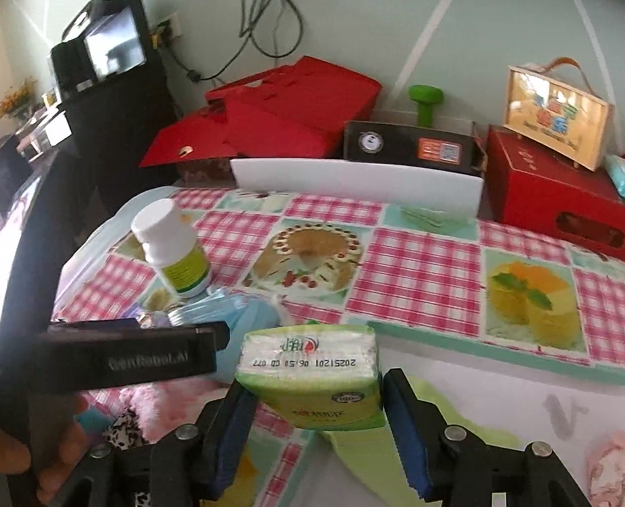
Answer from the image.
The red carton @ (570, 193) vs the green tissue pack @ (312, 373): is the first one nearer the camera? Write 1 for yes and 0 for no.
0
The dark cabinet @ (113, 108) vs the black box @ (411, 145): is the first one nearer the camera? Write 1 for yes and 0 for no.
0
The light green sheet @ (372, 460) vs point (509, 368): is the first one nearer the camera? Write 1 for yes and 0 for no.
1
